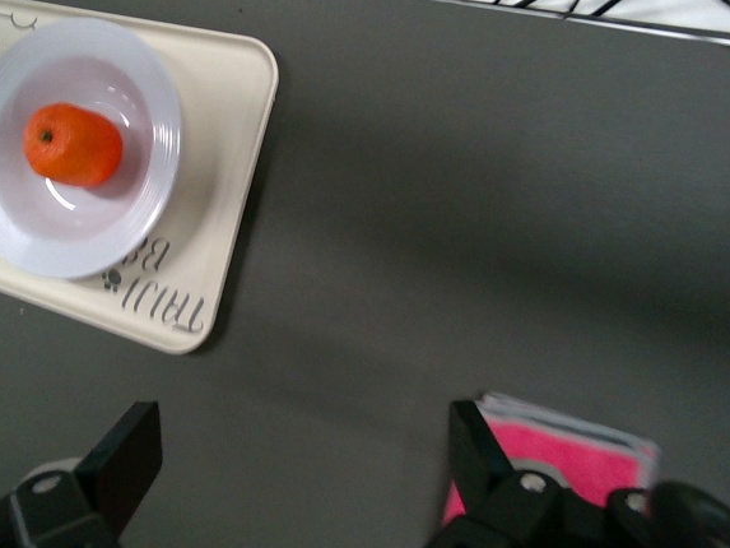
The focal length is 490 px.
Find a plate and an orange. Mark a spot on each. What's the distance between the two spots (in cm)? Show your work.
Plate: pixel (50, 228), depth ≈ 45.2 cm
Orange: pixel (73, 145), depth ≈ 39.2 cm
Difference across the image ≈ 8.3 cm
Depth difference = 45.2 - 39.2 = 6.0 cm
Distance = sqrt(difference across the image^2 + depth difference^2) = sqrt(8.3^2 + 6.0^2) = 10.2 cm
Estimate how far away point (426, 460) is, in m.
0.362
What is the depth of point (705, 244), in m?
0.327
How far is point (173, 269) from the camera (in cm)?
42.0
